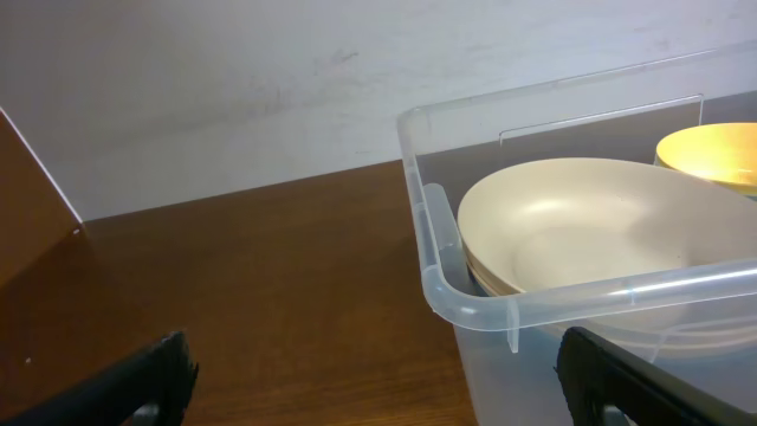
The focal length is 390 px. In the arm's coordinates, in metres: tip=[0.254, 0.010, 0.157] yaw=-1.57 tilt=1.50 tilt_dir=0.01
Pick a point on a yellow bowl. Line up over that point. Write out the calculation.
Yellow bowl: pixel (707, 152)
Where the gripper would land: below the picture
Gap right in the picture ≈ 0.298 m
Gap up in the picture ≈ 0.280 m
Picture right, in the arm's axes = (cos(yaw), sin(yaw)) = (cos(-1.57), sin(-1.57)) = (0.001, -1.000)
Picture up, in the arm's axes = (-sin(yaw), cos(yaw)) = (1.000, 0.001)
Move = gap right * picture right + gap up * picture up = 0.298 * (0.001, -1.000) + 0.280 * (1.000, 0.001) = (0.280, -0.298) m
Goal = tip + move = (0.254, 0.010) + (0.280, -0.298) = (0.534, -0.288) m
Distance to move = sqrt(0.280^2 + (-0.298)^2) = 0.409 m
Lined up before moving (within 0.02 m)? 0.409 >= 0.02, so no
